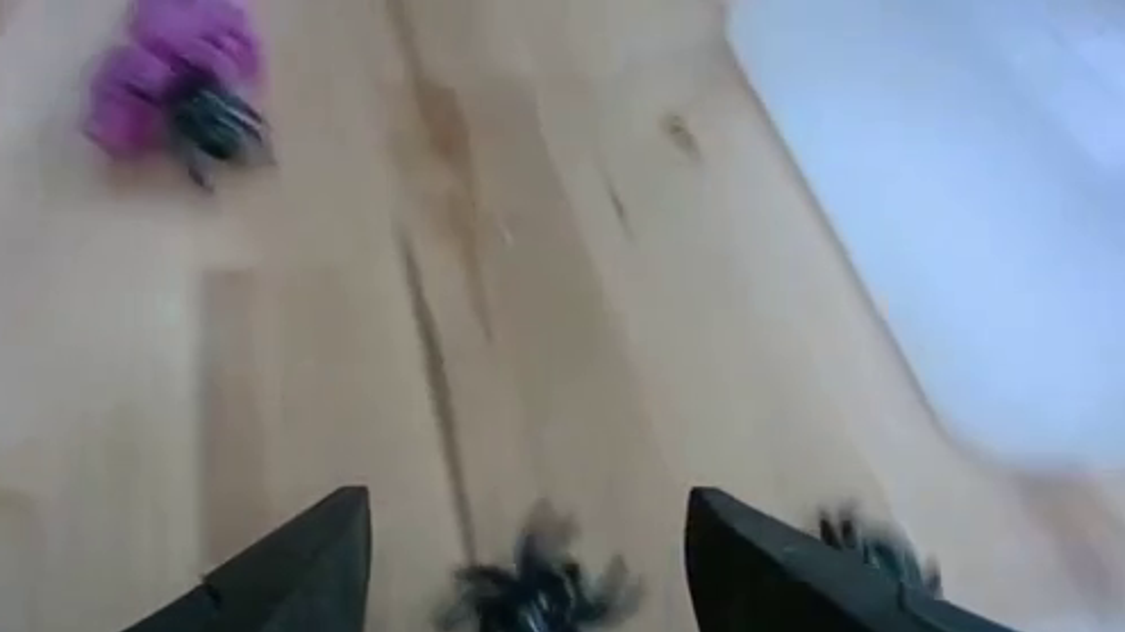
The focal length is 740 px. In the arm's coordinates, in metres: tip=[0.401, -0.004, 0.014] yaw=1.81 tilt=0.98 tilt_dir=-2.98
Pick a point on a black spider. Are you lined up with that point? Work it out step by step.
Black spider: pixel (537, 612)
Spot straight below the gripper: (516, 587)
Error right in the image ≈ 0.003 m
Error up in the image ≈ -0.004 m
Image right, in the arm's axes = (cos(yaw), sin(yaw)) = (cos(1.81), sin(1.81)) = (-0.237, 0.972)
Image up, in the arm's axes = (-sin(yaw), cos(yaw)) = (-0.972, -0.237)
Move = error right × image right + error up × image up = 0.003 × (-0.237, 0.972) + (-0.004) × (-0.972, -0.237) = (0.003, 0.004) m
Target = tip + move = (0.401, -0.004) + (0.003, 0.004) = (0.404, 0.000) m
Distance to move = √(0.003² + 0.004²) = 0.005 m
Lined up (within 0.02 m)? 0.005 < 0.02, so yes
